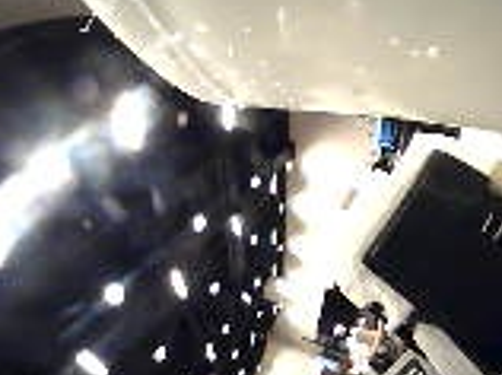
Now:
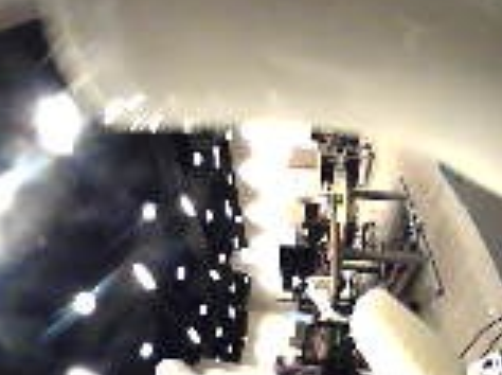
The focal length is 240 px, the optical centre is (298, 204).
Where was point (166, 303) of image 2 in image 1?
[193, 315]
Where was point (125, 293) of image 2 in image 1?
[154, 296]
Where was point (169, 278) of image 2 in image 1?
[201, 291]
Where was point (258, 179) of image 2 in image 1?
[309, 213]
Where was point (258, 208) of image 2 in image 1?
[302, 241]
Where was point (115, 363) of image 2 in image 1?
[126, 358]
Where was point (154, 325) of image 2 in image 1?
[175, 333]
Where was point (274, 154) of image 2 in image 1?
[330, 193]
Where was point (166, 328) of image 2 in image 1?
[188, 340]
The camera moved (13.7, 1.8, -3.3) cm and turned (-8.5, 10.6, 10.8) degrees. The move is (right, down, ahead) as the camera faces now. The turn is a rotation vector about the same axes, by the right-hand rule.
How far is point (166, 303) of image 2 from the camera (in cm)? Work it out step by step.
In image 1: (193, 315)
Lens distortion: too large to triangulate
Depth: about 433.3 cm
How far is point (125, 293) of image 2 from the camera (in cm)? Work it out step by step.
In image 1: (154, 296)
Lens distortion: too large to triangulate
Depth: about 330.6 cm
